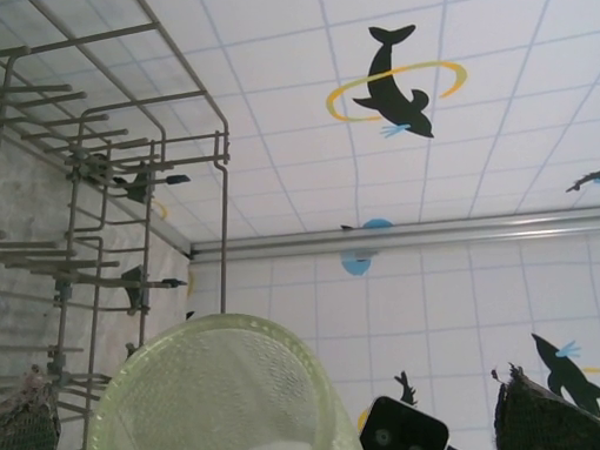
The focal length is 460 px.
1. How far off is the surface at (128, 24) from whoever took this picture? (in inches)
That's 14.0 in.
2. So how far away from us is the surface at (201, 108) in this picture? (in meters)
0.457 m or so.
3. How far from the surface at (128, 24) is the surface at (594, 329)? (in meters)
0.706 m or so.
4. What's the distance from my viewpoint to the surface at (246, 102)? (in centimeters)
The depth is 45.3 cm.
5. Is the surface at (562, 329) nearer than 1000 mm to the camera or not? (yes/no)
yes
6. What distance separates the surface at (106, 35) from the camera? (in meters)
The depth is 0.359 m.
